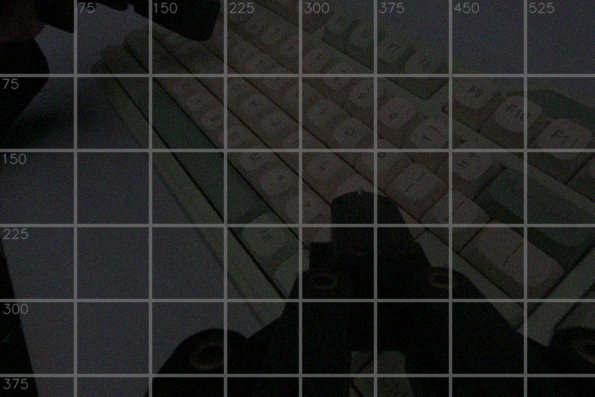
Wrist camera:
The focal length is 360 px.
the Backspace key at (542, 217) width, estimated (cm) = 1.7
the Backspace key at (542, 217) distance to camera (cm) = 11.8
